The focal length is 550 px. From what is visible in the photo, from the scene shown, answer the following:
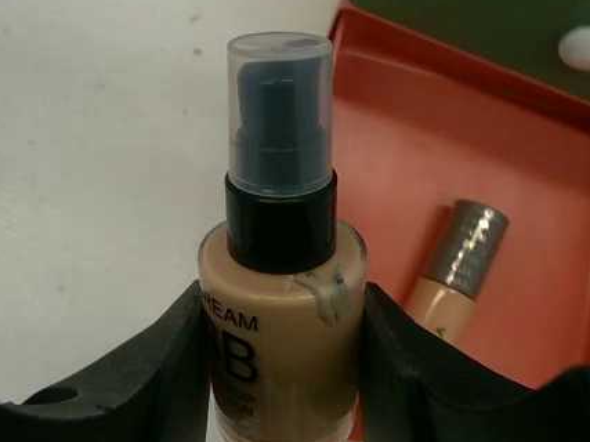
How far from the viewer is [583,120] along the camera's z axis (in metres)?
0.301

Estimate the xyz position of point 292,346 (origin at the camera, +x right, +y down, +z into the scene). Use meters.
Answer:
(-0.001, 0.025, 0.110)

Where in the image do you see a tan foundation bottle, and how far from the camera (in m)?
(283,351), 0.110 m

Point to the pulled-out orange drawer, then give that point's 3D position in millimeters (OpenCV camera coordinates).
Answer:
(558, 171), at (150, -28, 308)

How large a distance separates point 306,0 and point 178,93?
4.71 inches

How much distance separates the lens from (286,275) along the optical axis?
10.9cm

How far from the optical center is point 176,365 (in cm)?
9.0

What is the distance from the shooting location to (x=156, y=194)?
1.145ft

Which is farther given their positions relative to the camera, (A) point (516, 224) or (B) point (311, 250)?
(A) point (516, 224)

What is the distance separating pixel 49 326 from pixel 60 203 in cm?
7.6

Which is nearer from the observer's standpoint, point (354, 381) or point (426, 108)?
point (354, 381)

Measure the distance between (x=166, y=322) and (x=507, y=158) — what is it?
0.820 ft

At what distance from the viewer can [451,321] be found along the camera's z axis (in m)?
0.267

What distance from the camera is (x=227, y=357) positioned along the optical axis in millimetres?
116

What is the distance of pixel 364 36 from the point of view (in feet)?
0.922

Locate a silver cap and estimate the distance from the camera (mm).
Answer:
(458, 268), 272 mm

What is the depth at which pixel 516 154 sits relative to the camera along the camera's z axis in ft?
1.008

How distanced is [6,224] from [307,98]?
0.296 meters

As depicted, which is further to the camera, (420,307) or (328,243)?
(420,307)

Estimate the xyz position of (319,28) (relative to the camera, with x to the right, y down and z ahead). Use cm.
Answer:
(1.8, -14.1, 39.4)
